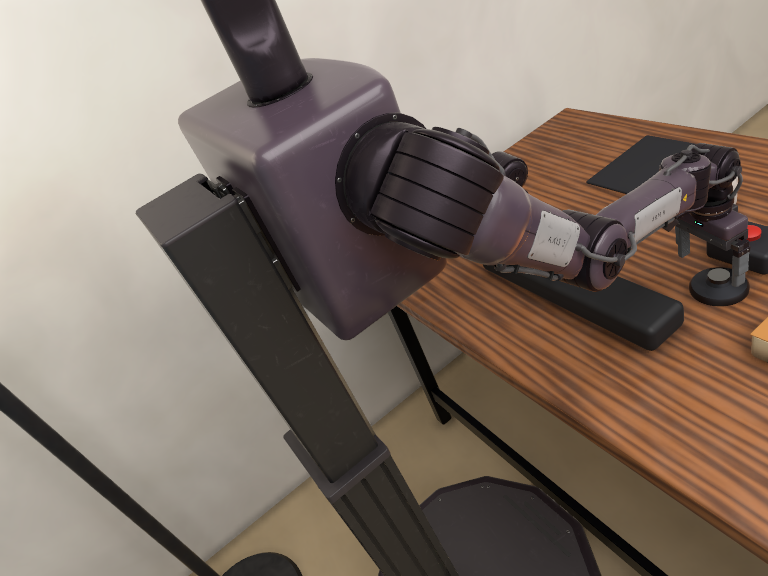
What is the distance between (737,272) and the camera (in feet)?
3.195

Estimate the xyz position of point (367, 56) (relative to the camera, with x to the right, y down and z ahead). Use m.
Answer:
(-0.045, -0.632, 1.548)

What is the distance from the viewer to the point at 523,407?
1930mm

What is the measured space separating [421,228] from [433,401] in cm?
149.2

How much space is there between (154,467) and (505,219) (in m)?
1.501

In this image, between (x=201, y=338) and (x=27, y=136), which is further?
(x=201, y=338)

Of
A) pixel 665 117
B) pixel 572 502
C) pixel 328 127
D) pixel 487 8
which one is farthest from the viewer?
pixel 665 117

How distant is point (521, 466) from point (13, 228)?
138.1 centimetres

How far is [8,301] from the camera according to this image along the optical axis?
1.291m

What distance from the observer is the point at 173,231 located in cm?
58.0

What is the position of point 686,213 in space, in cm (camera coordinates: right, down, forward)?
(50.9, -12.5, 95.3)

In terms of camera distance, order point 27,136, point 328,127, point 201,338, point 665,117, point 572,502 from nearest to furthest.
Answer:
point 328,127, point 27,136, point 572,502, point 201,338, point 665,117

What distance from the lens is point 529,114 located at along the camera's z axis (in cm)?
195.1

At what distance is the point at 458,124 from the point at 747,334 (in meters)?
1.085

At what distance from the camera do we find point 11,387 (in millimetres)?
1362

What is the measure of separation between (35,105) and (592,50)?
1.740 m

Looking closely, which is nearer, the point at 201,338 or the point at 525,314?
the point at 525,314

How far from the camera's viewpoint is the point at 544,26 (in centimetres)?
184.5

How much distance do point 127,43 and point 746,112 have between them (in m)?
2.741

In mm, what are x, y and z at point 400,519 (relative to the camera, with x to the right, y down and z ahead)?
(27, 377, 924)

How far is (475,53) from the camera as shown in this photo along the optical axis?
1.737 m

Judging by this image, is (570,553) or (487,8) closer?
(570,553)

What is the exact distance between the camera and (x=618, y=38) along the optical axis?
6.730 ft
